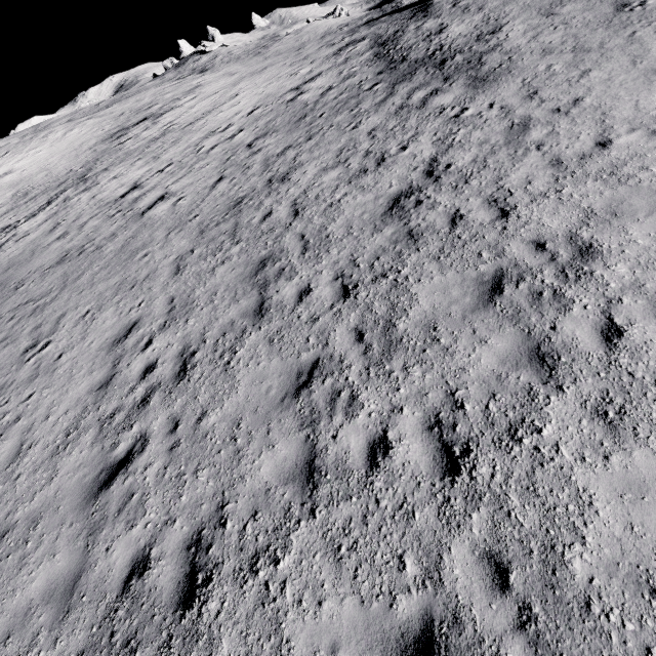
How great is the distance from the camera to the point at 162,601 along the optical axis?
4.64 meters

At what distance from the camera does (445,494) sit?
14.8ft

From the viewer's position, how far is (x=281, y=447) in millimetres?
5598

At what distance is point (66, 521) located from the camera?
593 centimetres

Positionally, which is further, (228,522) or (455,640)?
(228,522)

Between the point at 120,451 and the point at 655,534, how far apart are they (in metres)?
8.37

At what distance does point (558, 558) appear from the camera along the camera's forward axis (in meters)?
3.81

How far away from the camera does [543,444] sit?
4.55 meters

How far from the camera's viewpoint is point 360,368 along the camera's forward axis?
6.16m

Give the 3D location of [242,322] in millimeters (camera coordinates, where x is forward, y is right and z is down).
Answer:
(7934, -2070, -136)

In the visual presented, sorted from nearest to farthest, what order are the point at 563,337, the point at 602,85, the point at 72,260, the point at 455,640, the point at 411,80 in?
the point at 455,640, the point at 563,337, the point at 602,85, the point at 72,260, the point at 411,80

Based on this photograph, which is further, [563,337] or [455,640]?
[563,337]

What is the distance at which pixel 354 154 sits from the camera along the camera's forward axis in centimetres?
1155

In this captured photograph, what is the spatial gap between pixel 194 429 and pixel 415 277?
18.2ft

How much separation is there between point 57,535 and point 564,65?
732 inches

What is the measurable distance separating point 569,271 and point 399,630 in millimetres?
6345

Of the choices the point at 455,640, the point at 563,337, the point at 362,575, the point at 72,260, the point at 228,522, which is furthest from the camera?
the point at 72,260

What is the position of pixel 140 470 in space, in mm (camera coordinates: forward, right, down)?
(6141, -3502, 2677)

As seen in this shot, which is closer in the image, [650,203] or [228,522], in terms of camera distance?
[228,522]

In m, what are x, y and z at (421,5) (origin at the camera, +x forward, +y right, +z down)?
(23.61, 6.75, -23.20)

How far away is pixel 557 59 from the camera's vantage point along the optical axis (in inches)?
448

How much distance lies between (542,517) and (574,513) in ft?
1.20

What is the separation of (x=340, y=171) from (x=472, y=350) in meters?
8.05
